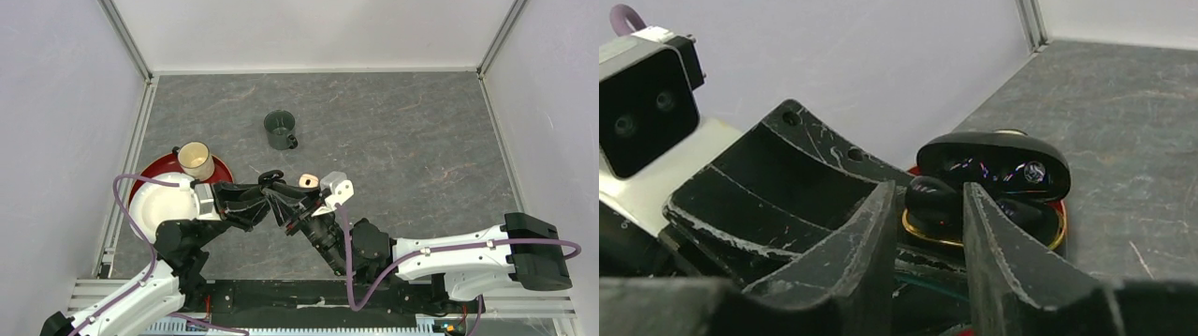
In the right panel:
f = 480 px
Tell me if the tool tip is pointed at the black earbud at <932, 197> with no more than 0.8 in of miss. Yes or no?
Yes.

